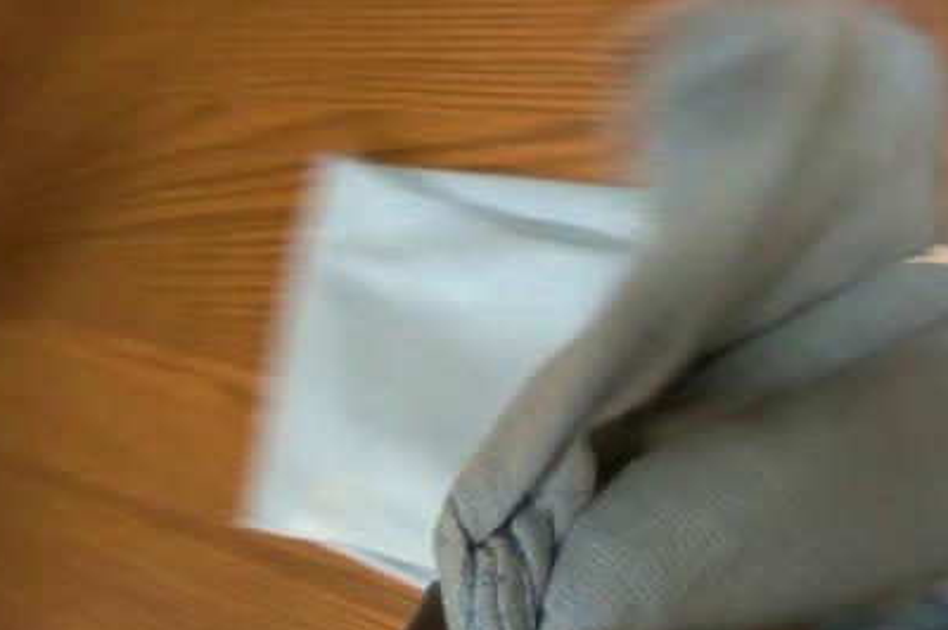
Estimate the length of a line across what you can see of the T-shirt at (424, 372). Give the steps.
Actual size: about 16.4 cm
Endpoints: (365, 562), (486, 176)
Size in the image = sqrt((486 - 365)^2 + (562 - 176)^2) = 405 px
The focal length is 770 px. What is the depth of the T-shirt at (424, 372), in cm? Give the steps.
Depth = focal length * actual size / size in the image = 770 * 16.4 / 405 = 31.2 cm
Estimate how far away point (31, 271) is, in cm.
40.8
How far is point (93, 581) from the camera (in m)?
0.381
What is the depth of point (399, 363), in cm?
31.4
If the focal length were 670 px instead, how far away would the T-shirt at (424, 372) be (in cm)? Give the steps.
Depth = focal length * actual size / size in the image = 670 * 16.4 / 405 = 27.1 cm
